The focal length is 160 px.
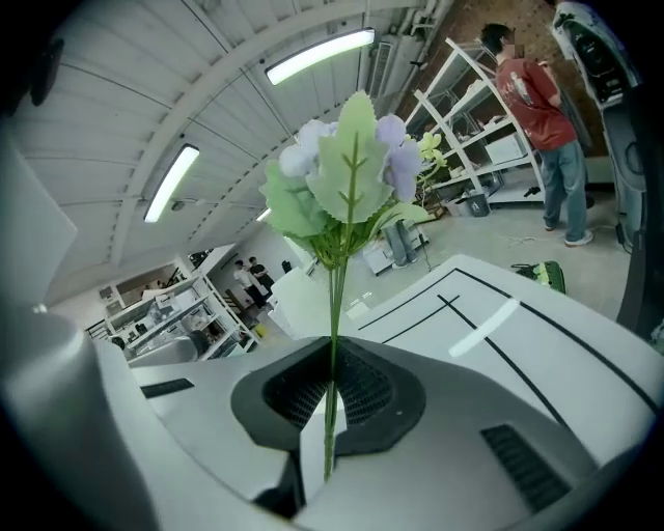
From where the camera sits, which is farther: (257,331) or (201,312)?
(257,331)

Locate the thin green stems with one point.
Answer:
(332, 343)

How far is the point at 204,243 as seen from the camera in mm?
3499

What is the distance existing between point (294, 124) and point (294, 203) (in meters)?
3.122

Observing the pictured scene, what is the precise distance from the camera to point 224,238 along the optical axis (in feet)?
12.678

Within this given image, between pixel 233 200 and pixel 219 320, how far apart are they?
8.647 ft

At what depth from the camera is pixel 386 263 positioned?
2.258m

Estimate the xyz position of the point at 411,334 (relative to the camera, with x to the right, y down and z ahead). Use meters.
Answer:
(0.137, 0.132, 0.246)

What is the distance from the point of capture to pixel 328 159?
0.102 metres

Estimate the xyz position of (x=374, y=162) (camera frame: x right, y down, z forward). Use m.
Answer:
(0.029, -0.070, 0.100)

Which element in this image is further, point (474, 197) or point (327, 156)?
point (474, 197)

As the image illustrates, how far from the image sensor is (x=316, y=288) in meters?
0.192

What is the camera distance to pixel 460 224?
1971 mm

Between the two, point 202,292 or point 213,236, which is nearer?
point 202,292

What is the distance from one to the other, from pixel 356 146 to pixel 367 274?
2.630 meters

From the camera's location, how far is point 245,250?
4.359 m

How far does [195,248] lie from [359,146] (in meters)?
4.789

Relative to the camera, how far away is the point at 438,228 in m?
2.343
